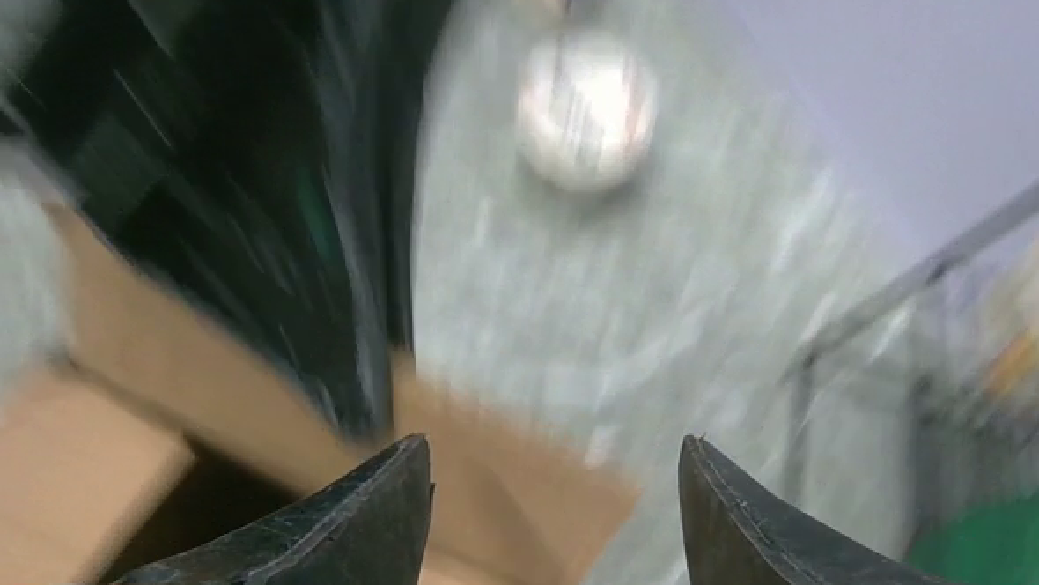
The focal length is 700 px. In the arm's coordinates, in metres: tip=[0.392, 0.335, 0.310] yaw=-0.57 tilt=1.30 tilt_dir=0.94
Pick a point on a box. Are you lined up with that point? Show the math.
Box: at (95, 432)
Going straight down, the gripper lands at: (531, 490)
Offset right in the image ≈ -0.121 m
Offset up in the image ≈ 0.018 m
Image right, in the arm's axes = (cos(yaw), sin(yaw)) = (cos(-0.57), sin(-0.57)) = (0.842, -0.540)
Image up, in the arm's axes = (-sin(yaw), cos(yaw)) = (0.540, 0.842)
Move = offset right × image right + offset up × image up = -0.121 × (0.842, -0.540) + 0.018 × (0.540, 0.842) = (-0.092, 0.080) m
Goal = tip + move = (0.392, 0.335) + (-0.092, 0.080) = (0.300, 0.415) m
Length of the move = √((-0.092)² + 0.080²) = 0.122 m
Lined up (within 0.02 m)? 0.122 ≥ 0.02, so no
